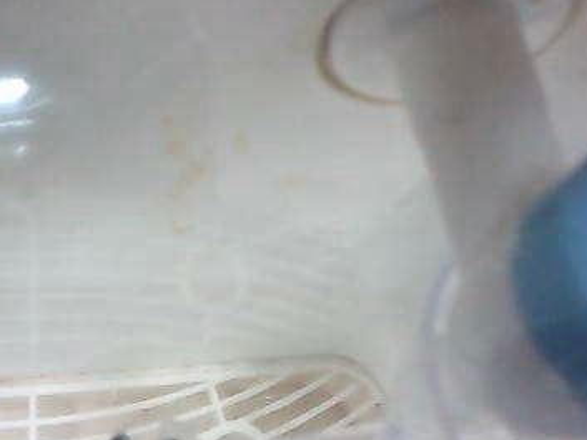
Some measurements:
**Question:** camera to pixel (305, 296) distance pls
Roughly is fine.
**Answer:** About 20cm

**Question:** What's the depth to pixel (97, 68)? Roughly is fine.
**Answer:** About 10cm

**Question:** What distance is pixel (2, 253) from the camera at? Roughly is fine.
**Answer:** About 14cm

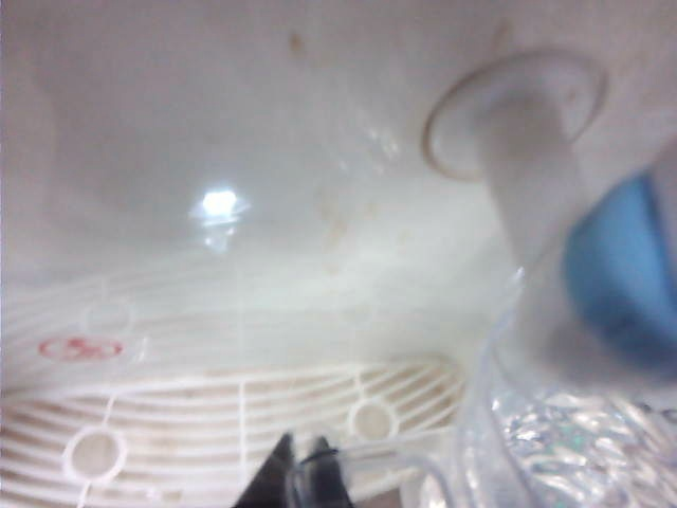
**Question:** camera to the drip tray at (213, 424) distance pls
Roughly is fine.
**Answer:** About 22cm

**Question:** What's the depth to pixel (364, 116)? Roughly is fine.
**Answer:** About 9cm

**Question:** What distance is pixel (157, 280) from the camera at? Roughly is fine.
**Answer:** About 13cm

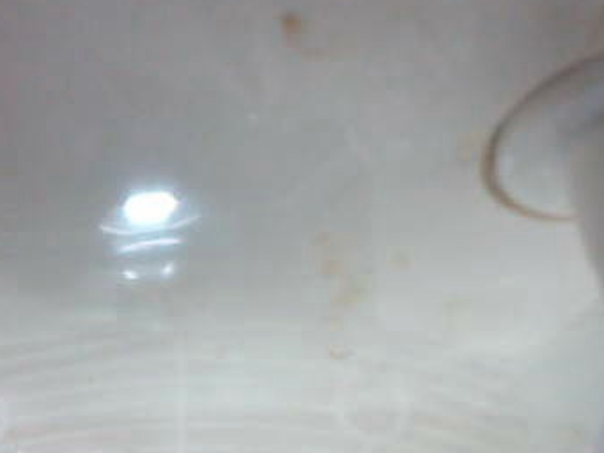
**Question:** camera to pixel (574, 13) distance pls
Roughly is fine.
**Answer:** About 8cm

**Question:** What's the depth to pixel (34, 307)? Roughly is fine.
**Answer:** About 12cm

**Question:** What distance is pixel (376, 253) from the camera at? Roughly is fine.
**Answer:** About 12cm

